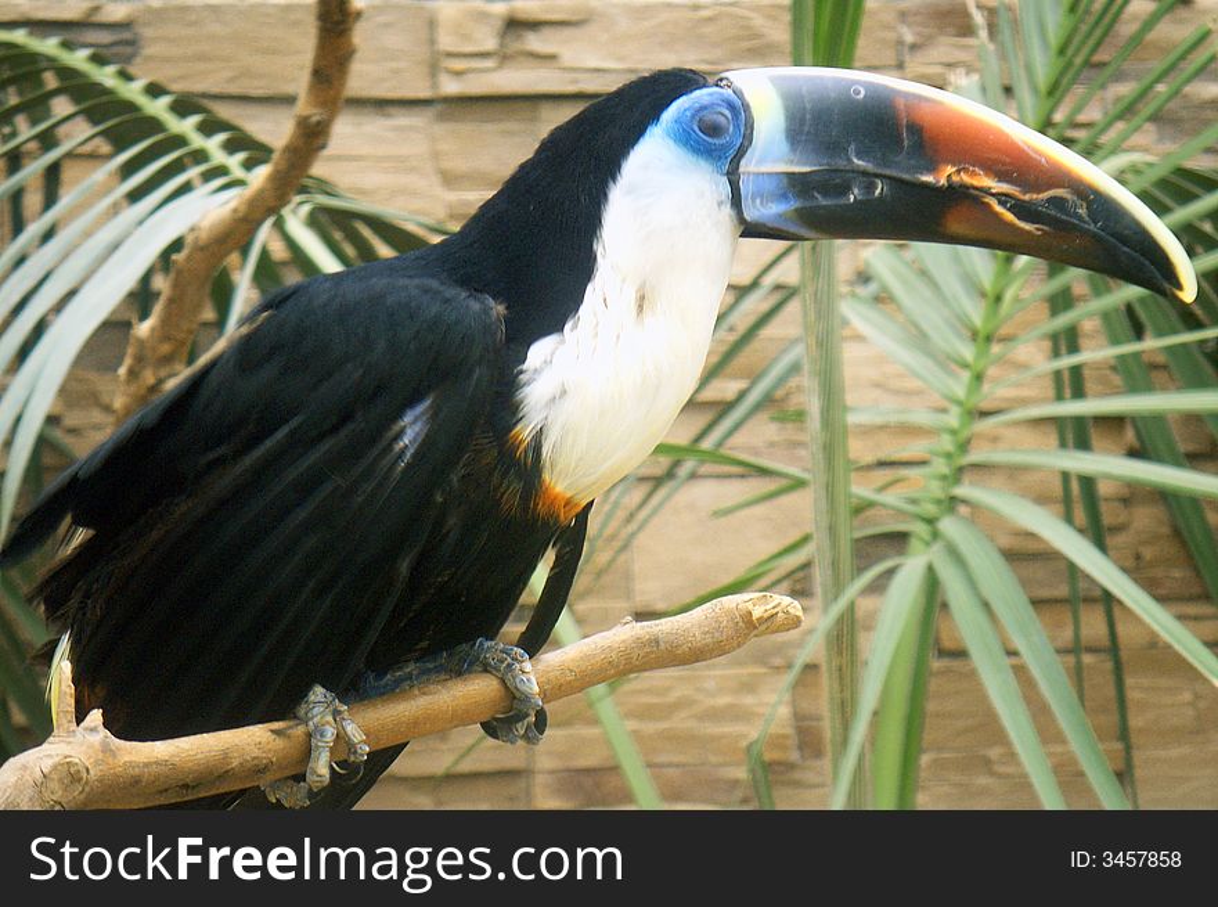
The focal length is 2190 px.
The image puts the green leaf at x=1030, y=645 at a depth of 925 millimeters.
